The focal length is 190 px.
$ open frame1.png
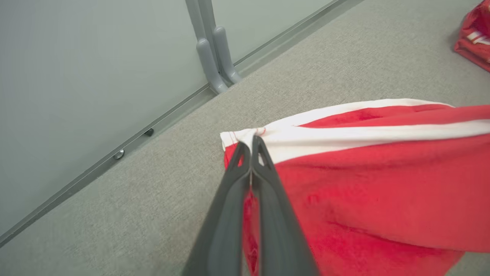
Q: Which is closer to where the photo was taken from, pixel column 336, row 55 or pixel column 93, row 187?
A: pixel column 93, row 187
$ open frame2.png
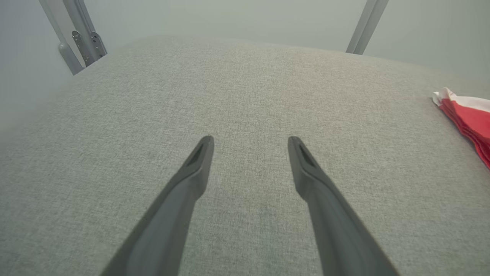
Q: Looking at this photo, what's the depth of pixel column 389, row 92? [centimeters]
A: 24.9
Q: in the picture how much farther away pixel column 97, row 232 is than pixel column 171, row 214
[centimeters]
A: 5.5
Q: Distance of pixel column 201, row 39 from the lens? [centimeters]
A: 33.9
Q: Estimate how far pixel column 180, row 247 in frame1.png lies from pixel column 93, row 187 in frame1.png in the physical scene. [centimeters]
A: 11.5
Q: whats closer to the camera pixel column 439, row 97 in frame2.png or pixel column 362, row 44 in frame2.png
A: pixel column 439, row 97 in frame2.png
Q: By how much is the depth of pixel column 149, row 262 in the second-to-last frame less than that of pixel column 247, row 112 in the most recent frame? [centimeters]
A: 5.3
